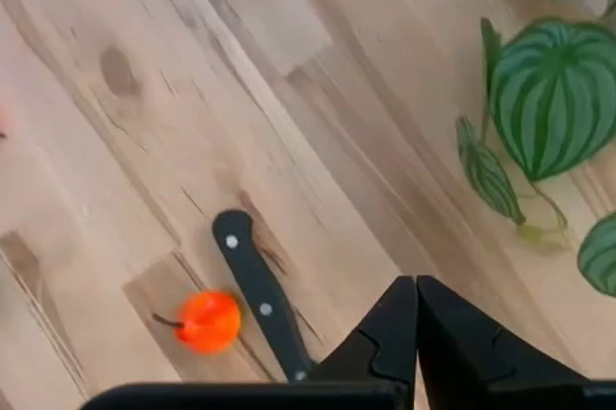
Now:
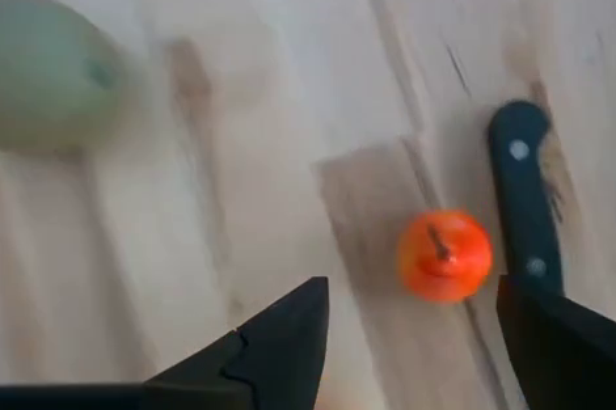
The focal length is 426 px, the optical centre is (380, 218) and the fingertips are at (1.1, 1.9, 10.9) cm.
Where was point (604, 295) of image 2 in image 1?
[329, 312]
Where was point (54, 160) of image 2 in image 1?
out of view
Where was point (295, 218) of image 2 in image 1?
[119, 326]
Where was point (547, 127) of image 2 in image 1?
[252, 220]
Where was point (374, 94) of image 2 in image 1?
[145, 231]
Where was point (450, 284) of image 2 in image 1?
[202, 343]
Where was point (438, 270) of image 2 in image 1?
[187, 337]
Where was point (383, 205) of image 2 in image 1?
[172, 298]
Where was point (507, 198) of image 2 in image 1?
[236, 273]
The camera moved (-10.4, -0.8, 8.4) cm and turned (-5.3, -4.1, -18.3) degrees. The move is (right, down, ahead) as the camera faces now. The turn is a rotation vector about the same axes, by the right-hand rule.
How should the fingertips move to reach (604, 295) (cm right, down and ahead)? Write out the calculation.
In image 1: (329, 312)
Lens distortion: small
Without the rotation = (329, 312) rotated by (5.3, 4.1, 18.3) degrees = (340, 256)
Shift in x = 340 - 604 = -264 px
Pixels from centre = 340 - 380 = -40 px
Depth = (focal length * move right - pixels from centre * move ahead) / shift = (426 * (-10.4) - (-40) * 8.4) / (-264) = (-4430.4 - (-336)) / (-264) = -4094.4 / (-264) = 15.5 cm
Right of the camera = (x - centre x) * depth / focal length = (604 - 380) * 15.5 / 426 = 8.2 cm
Down from the camera = (y - centre y) * depth / focal length = (295 - 218) * 15.5 / 426 = 2.8 cm
Offset = (right, down, depth) - fingertips = (8.2, 2.8, 15.5) - (1.1, 1.9, 10.9) = (7.1, 0.9, 4.6) cm
Between the fingers? no
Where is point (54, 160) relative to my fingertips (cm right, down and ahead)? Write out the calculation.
In image 1: out of view, so can't triangulate
Estimated depth ≈ 17.4 cm
Right of the camera ≈ -13.5 cm
Down from the camera ≈ -2.4 cm
Offset = (right, down, depth) - fingertips = (-13.5, -2.4, 17.4) - (1.1, 1.9, 10.9) = (-14.6, -4.3, 6.5) cm
Between the fingers? no
